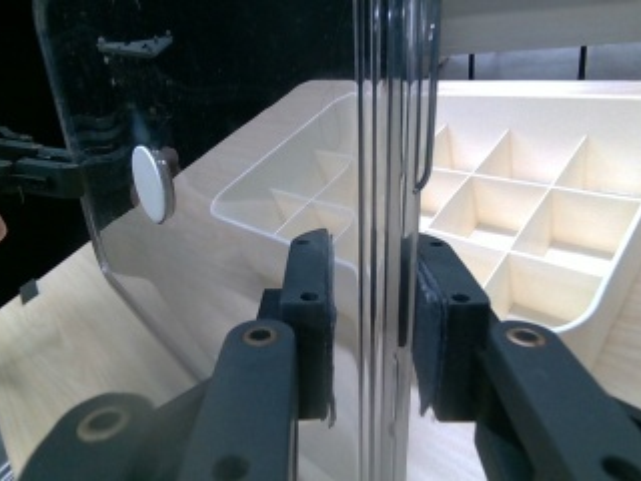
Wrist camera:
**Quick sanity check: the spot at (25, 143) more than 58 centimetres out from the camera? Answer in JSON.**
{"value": false}

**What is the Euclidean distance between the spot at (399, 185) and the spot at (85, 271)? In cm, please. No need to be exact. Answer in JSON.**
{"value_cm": 55}

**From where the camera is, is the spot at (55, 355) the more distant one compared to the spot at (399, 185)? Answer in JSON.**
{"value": true}

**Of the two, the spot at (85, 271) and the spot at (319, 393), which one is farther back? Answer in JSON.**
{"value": "spot at (85, 271)"}

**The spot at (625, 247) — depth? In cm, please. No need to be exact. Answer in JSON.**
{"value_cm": 20}

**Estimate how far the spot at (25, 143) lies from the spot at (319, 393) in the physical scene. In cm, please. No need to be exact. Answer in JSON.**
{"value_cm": 34}

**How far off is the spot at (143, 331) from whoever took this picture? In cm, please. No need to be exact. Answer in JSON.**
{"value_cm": 40}

